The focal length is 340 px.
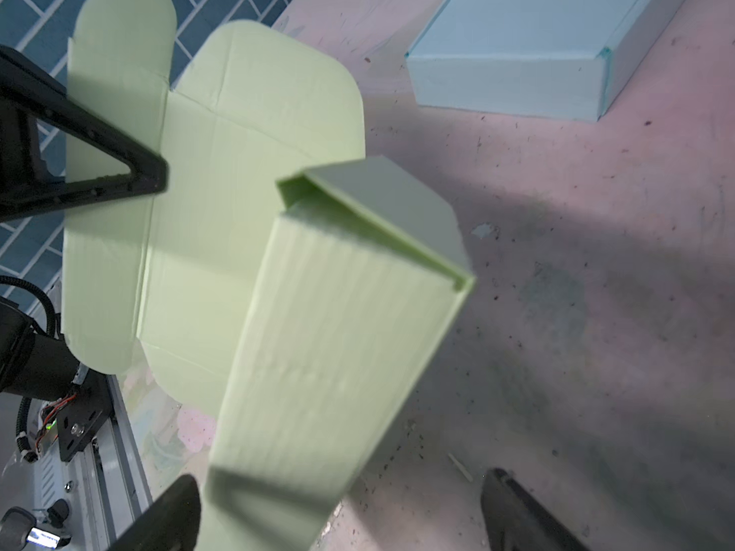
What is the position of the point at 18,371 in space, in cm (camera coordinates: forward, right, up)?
(31.1, -35.9, -9.1)

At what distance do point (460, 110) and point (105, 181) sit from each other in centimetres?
26.6

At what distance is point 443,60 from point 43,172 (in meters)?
0.271

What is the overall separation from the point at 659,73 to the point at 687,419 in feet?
0.651

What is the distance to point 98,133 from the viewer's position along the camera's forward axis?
0.479 feet

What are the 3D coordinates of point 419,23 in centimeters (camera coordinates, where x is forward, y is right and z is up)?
(39.8, 5.5, 25.9)

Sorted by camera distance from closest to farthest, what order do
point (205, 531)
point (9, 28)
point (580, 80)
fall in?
point (205, 531) < point (580, 80) < point (9, 28)

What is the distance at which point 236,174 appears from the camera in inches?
6.64

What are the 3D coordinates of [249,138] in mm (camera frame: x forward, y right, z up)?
(162, -58, 62)

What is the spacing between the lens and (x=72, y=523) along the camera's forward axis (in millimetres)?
273

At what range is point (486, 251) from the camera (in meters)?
0.230

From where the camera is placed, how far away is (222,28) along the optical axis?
0.148 meters

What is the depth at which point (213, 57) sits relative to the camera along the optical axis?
0.495 ft

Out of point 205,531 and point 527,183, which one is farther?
point 527,183

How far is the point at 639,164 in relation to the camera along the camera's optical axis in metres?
0.215

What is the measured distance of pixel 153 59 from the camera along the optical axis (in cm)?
15.0

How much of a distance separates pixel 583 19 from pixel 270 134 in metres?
0.205

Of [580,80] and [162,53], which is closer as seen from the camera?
[162,53]

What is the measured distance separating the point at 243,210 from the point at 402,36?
1.084 feet

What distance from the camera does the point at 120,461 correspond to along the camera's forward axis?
0.948 feet

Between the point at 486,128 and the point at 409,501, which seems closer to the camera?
the point at 409,501

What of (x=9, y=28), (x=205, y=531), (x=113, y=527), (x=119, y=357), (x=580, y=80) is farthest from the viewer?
(x=9, y=28)

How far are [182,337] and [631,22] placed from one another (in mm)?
307
